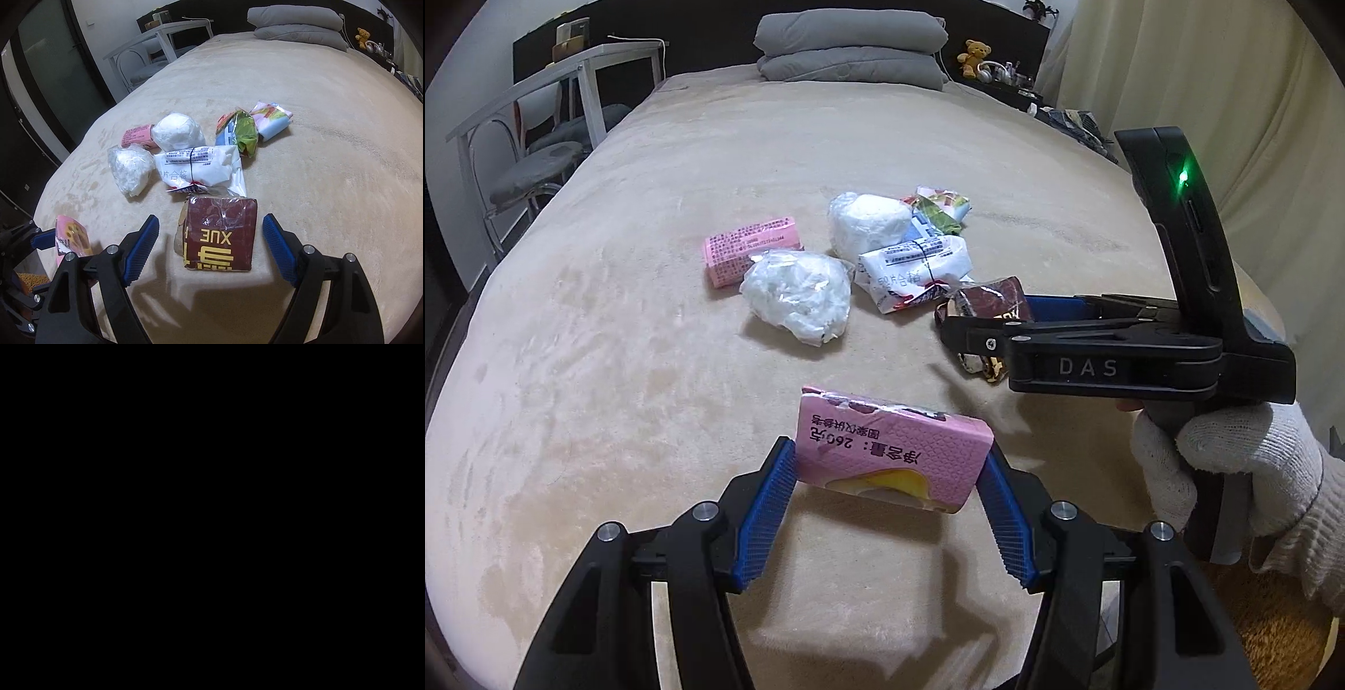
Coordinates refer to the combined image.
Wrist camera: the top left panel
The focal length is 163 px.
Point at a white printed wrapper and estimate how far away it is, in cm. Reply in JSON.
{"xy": [201, 167], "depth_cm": 13.3}
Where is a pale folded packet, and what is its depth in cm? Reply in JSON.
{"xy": [272, 120], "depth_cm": 15.3}
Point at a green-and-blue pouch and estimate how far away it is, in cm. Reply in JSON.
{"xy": [242, 132], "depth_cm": 15.2}
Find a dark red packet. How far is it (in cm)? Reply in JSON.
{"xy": [221, 233], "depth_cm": 10.5}
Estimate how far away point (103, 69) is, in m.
1.080
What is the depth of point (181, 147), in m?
0.146
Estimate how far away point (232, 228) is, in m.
0.103
